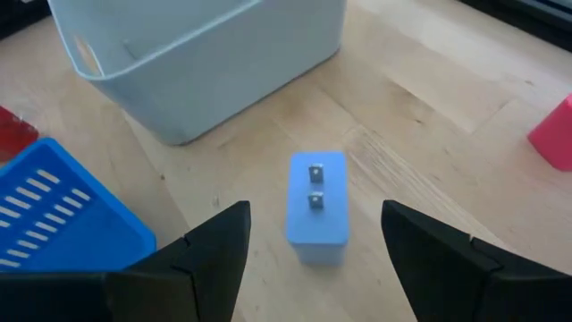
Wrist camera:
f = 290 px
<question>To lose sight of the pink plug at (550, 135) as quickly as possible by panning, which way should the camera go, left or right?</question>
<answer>left</answer>
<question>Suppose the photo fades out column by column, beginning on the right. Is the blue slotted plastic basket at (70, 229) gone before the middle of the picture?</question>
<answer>no</answer>
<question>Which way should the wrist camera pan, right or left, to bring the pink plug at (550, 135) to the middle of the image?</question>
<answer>right</answer>
